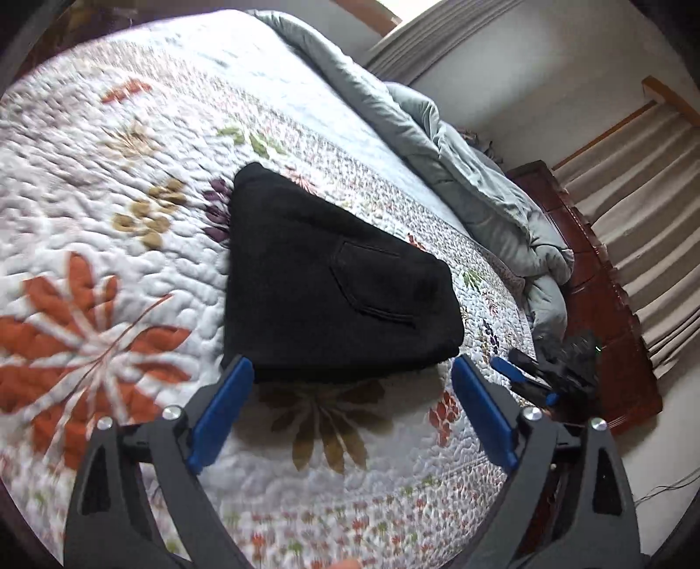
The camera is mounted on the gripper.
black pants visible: true
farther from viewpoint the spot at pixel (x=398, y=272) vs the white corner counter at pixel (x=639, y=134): no white corner counter visible
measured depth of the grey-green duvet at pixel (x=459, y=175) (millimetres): 855
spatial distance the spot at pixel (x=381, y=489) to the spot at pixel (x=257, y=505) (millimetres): 123
